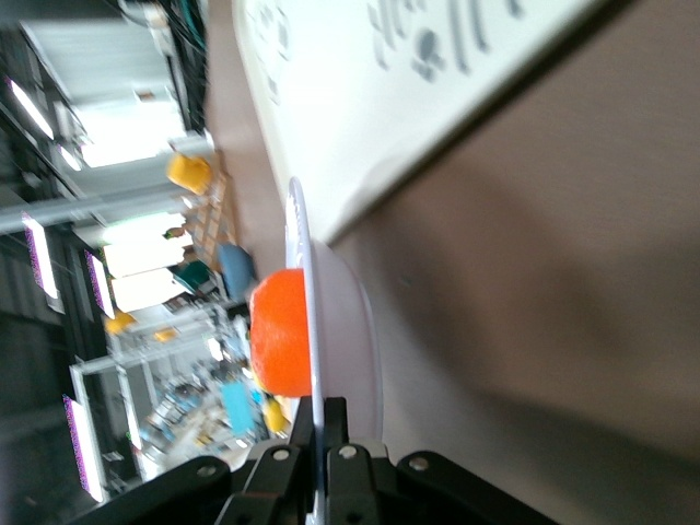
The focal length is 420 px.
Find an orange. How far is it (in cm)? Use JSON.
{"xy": [280, 360], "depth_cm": 20.6}
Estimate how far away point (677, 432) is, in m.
0.116
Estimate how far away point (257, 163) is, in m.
0.594
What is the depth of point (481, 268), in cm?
18.0
